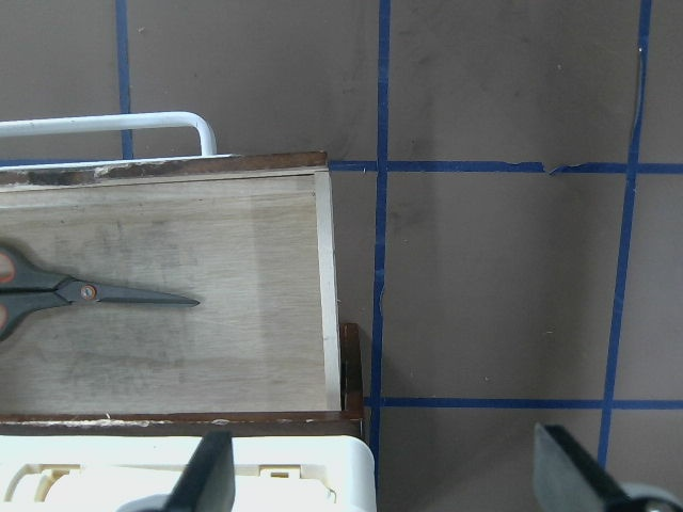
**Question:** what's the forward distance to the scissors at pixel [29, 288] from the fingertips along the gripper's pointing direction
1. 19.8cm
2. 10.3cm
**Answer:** 1

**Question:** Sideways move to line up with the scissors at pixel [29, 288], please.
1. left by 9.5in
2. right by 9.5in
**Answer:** 1

